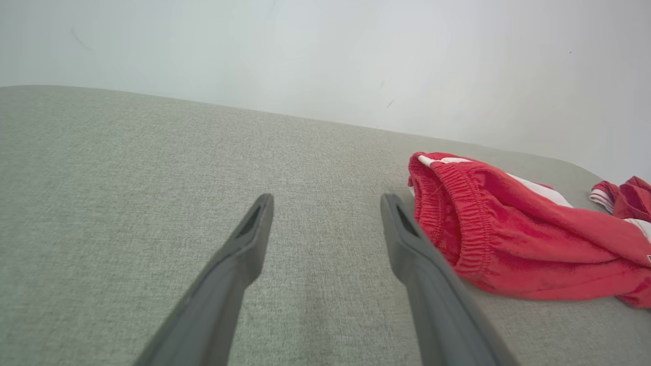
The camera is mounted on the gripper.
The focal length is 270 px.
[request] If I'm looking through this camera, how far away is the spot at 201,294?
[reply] Somewhere near 6.5 centimetres.
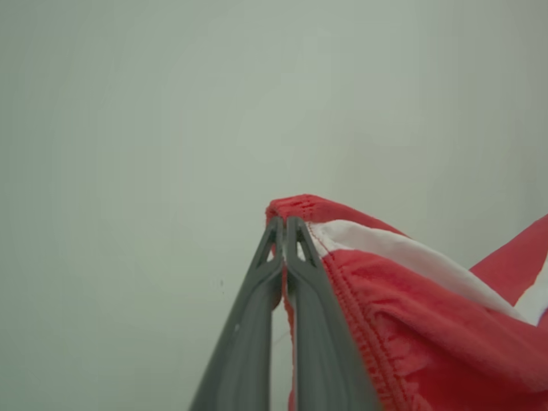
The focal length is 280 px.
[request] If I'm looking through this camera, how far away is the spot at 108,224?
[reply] Somewhere near 43.2 centimetres.
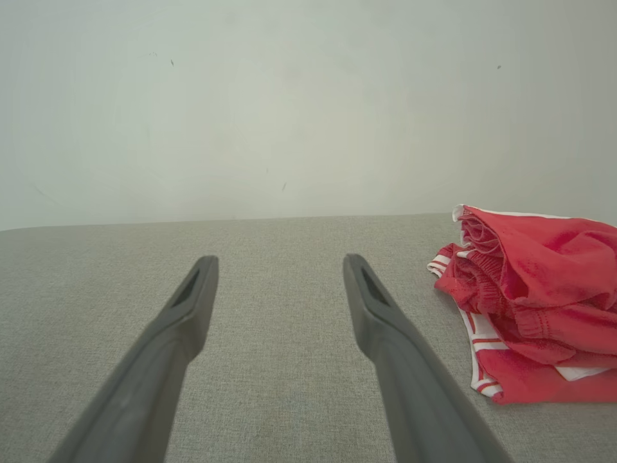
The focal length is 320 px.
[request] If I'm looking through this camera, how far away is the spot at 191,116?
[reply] Somewhere near 57.2 centimetres.
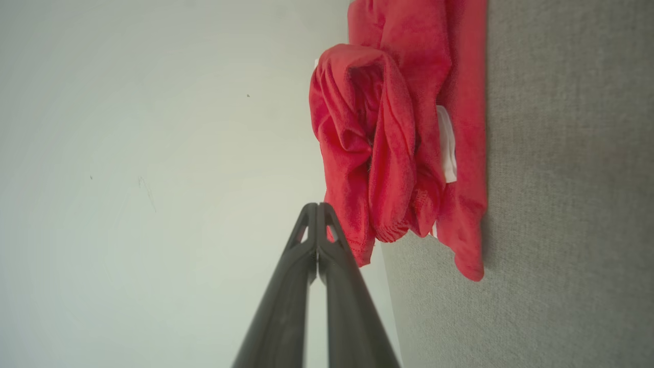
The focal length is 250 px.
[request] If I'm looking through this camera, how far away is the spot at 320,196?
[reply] Somewhere near 60.9 centimetres.
